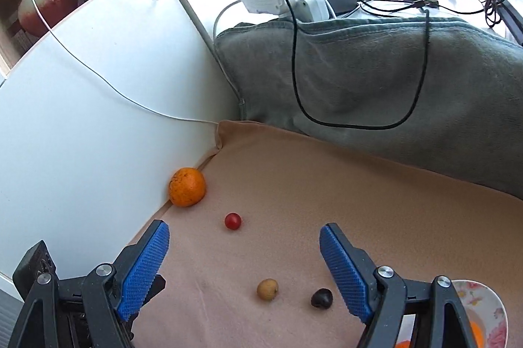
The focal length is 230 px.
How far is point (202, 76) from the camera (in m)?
0.406
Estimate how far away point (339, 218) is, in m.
0.267
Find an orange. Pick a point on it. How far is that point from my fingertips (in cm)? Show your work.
Where the fingertips would meet: pixel (244, 227), depth: about 12.9 cm
Orange: pixel (186, 185), depth: about 38.0 cm
Ahead = object depth - fingertip depth = 38.0 - 12.9 = 25.1 cm
Right of the fingertips: about -9.6 cm
Down from the fingertips: about -0.2 cm
Distance = sqrt(ahead^2 + right^2 + down^2) = sqrt(25.1^2 + (-9.6)^2 + (-0.2)^2) = 26.9 cm
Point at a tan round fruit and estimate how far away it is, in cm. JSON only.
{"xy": [269, 286], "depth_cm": 23.3}
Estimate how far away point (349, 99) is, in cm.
24.9
